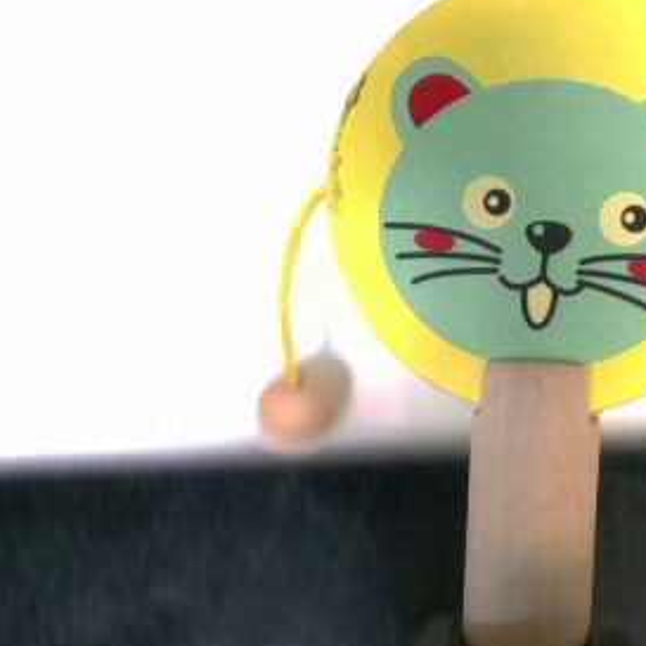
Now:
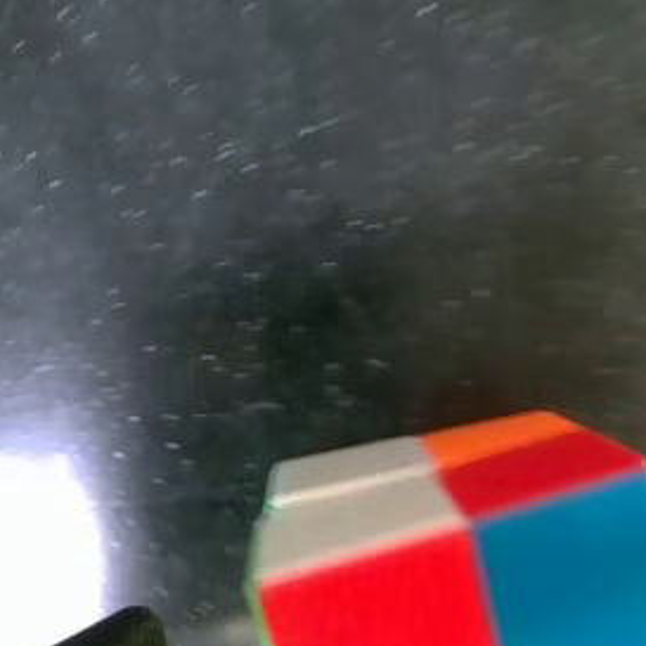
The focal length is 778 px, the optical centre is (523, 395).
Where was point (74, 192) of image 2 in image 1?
out of view
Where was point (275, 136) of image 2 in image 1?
out of view
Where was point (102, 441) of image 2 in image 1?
out of view
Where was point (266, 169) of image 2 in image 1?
out of view
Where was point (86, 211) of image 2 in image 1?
out of view
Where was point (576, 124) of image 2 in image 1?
out of view
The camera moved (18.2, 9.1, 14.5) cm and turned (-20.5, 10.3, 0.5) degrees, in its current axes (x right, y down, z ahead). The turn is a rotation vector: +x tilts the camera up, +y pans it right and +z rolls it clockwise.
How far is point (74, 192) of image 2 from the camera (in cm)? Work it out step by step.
Match in image 1: out of view, so can't triangulate
Depth by eye ≈ 12.1 cm
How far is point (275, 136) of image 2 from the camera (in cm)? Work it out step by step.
Match in image 1: out of view, so can't triangulate
Depth by eye ≈ 12.8 cm
